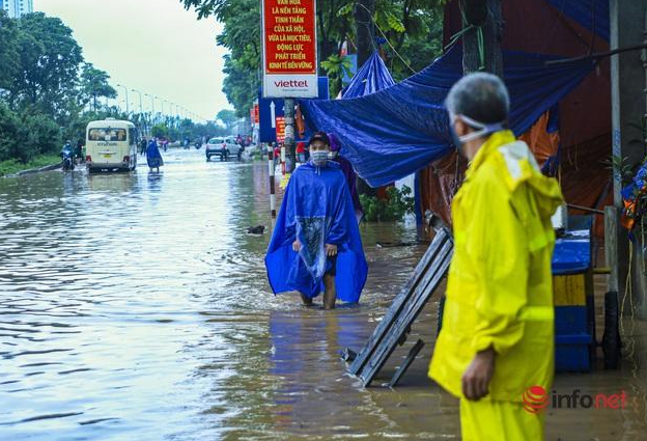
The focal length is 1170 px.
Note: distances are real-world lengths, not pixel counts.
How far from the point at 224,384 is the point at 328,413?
3.59 feet

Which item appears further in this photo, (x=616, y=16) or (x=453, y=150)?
(x=453, y=150)

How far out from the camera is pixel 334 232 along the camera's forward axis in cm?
1003

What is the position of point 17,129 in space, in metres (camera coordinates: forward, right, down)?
(55.93, -14.66, -4.36)

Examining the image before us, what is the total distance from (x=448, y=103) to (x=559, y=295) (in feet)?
11.8

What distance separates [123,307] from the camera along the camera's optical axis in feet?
35.7

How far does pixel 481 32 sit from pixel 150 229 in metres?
9.73

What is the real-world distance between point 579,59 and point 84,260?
7930 mm

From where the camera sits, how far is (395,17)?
21281mm

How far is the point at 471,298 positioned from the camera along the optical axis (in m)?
3.52

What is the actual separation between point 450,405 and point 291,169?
9.73m

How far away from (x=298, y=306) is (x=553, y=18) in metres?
4.33

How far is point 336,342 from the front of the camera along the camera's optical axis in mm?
8710

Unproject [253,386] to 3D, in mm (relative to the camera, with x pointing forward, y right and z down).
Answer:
(7250, -434, 1029)

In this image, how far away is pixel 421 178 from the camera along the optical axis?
17.6 m

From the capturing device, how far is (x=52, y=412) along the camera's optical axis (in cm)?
672

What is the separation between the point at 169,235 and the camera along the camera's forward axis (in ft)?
60.3

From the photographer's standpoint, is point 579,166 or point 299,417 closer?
point 299,417

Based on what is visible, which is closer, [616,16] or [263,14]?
[616,16]

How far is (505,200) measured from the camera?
3.44 meters

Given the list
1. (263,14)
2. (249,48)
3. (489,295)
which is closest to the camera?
(489,295)

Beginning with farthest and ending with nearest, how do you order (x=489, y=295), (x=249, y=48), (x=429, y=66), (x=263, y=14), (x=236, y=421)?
(x=249, y=48)
(x=263, y=14)
(x=429, y=66)
(x=236, y=421)
(x=489, y=295)

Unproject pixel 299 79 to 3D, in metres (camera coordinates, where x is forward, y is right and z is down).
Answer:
(15.69, -0.33, -1.89)
